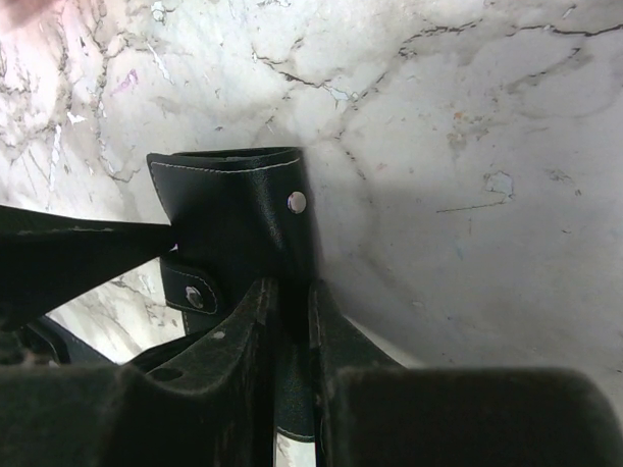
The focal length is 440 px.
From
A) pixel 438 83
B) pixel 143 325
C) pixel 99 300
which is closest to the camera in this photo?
pixel 438 83

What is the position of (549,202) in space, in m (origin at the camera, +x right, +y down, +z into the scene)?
(0.052, -0.007, 0.097)

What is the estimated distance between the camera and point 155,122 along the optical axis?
180 mm

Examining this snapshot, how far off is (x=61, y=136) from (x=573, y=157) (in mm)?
246

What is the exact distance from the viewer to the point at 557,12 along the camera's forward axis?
8.4 cm

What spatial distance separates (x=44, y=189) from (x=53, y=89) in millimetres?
84

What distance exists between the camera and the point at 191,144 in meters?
0.170

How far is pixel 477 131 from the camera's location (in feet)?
0.331

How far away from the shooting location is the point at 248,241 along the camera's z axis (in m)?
0.145

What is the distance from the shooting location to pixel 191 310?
17.8cm

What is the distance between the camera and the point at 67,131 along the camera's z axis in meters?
0.234

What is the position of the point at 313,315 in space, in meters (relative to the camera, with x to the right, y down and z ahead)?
(0.000, 0.020, 0.108)

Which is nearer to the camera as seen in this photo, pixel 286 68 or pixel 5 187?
pixel 286 68

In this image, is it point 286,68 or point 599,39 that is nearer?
point 599,39

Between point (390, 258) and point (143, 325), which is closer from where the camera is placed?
point (390, 258)

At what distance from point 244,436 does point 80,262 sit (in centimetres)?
11.4

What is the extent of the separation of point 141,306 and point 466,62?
8.65 inches

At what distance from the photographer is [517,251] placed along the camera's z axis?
4.13 inches

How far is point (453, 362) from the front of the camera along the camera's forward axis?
12.8 cm

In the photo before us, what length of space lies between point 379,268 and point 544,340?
0.155 feet

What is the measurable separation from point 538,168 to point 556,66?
0.021 metres

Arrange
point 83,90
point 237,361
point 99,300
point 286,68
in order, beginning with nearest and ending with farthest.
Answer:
point 237,361 → point 286,68 → point 83,90 → point 99,300

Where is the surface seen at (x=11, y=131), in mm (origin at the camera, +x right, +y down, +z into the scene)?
(-197, -67, 288)
